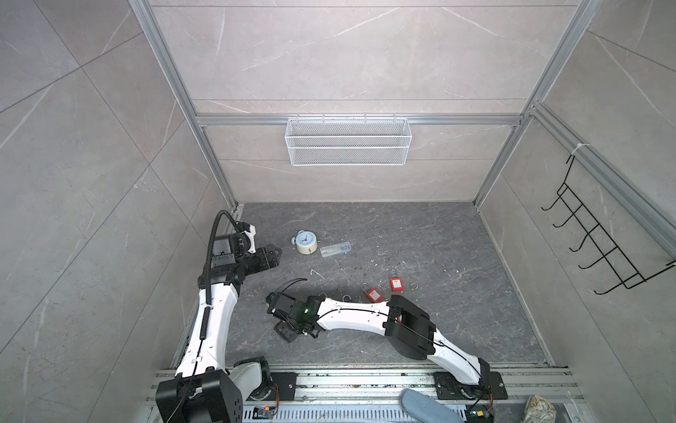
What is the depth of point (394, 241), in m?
1.092
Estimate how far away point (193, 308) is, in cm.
95.5
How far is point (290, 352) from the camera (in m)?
0.815
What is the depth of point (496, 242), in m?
1.150
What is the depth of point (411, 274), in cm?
99.4
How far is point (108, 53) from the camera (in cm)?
60.8
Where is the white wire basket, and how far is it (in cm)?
(304, 148), 101.2 cm
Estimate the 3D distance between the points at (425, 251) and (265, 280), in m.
0.651
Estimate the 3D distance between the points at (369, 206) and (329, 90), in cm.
53.9
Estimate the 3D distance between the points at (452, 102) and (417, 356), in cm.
83.0
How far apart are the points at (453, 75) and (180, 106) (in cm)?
92.2
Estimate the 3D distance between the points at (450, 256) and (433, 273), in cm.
12.1
